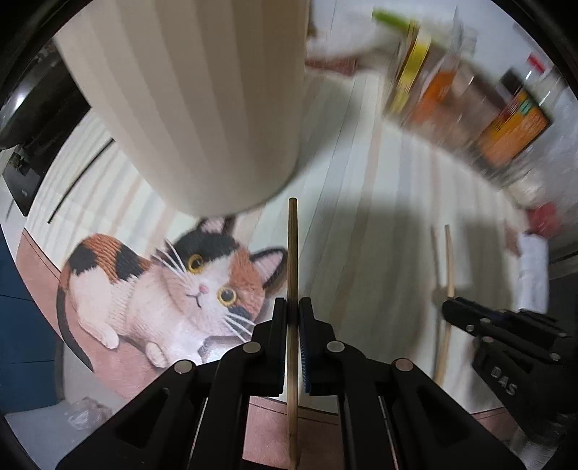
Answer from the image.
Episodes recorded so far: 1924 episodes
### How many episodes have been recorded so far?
1924 episodes have been recorded so far.

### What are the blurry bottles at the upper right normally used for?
Bottles are normally used for storing and pouring liquids.

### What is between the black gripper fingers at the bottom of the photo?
A thin wooden stick is between the gripper's fingers.

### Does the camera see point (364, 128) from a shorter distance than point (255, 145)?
Nope

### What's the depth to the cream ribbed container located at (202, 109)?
About 0.082 metres

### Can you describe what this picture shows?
Black robotic gripper parts and thin wooden sticks are seen over a striped surface with a cat picture on it, with a tall pale container at the top and blurry bottles at the upper right.

